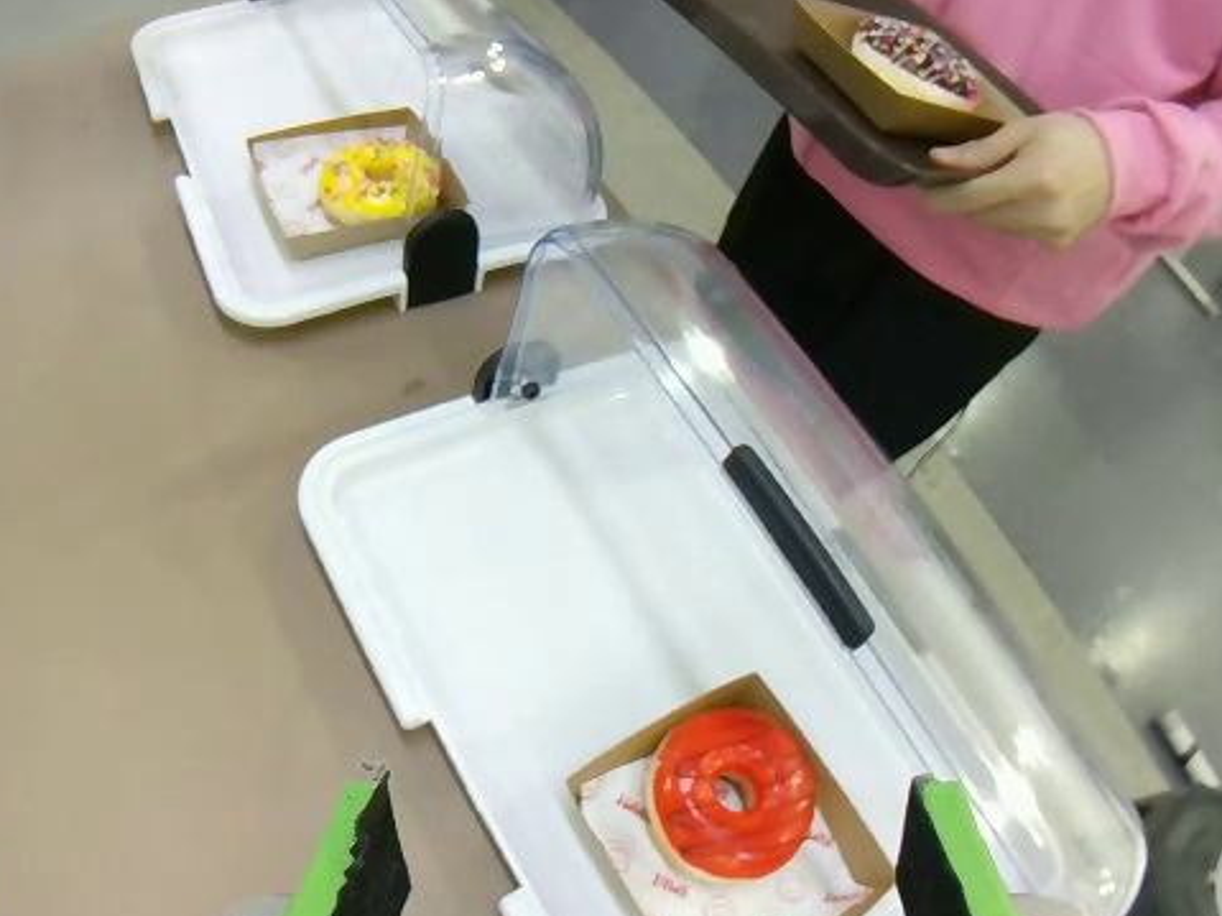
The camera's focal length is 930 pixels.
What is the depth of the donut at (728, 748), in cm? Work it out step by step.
True size ≈ 9.1 cm
Edges: (732, 708), (732, 879)
Apparent size = 879 - 708 = 171 px
Depth = focal length · true size / apparent size = 930 · 9.1 / 171 = 49.5 cm
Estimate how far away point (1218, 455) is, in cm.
231.4
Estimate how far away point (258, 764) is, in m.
0.449
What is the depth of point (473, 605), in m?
0.518
